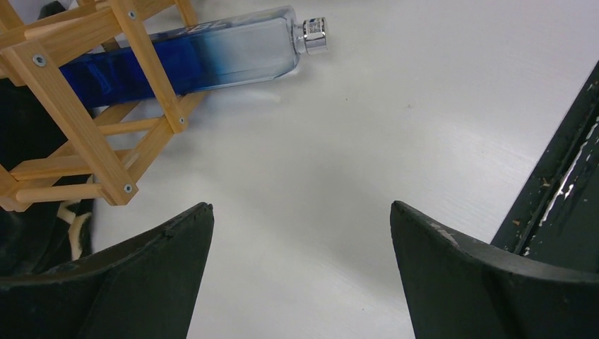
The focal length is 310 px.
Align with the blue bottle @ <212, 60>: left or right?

Left!

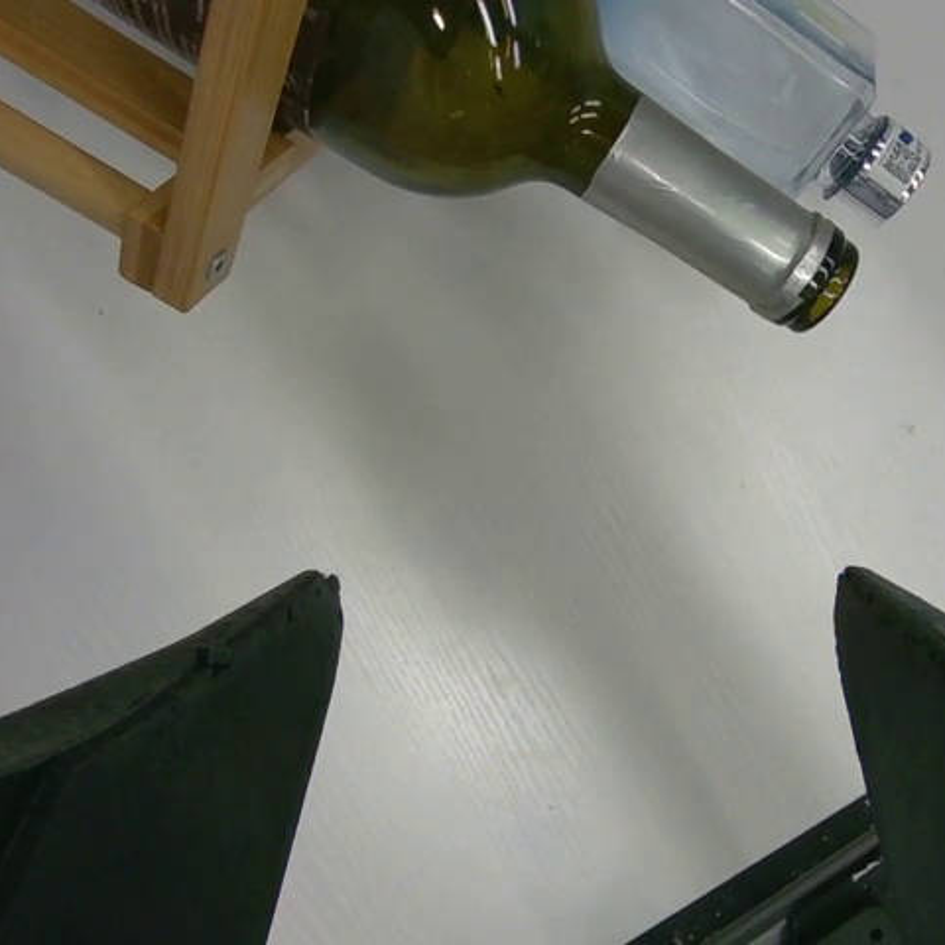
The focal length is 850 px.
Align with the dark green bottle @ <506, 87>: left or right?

Left!

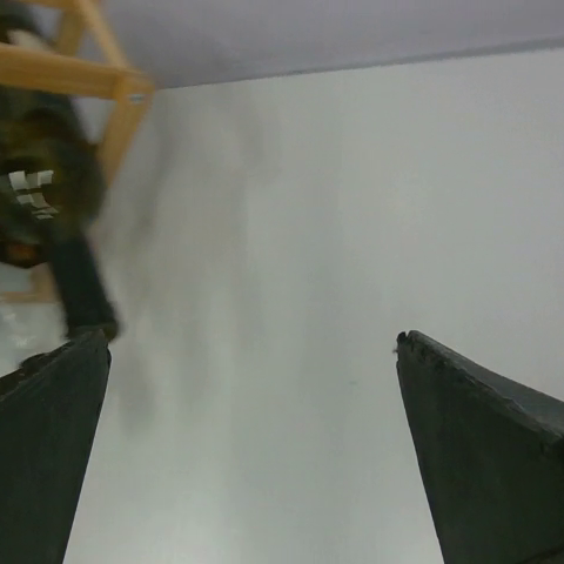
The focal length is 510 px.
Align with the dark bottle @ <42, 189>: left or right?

Left!

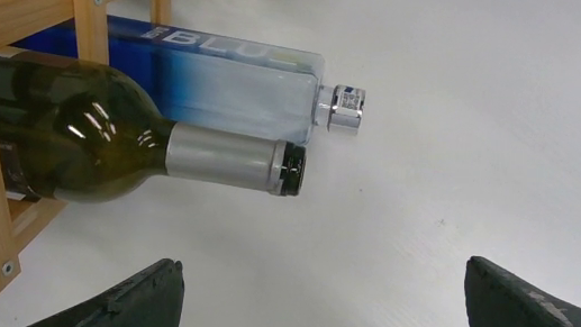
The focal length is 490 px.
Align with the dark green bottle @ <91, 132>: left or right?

Left!

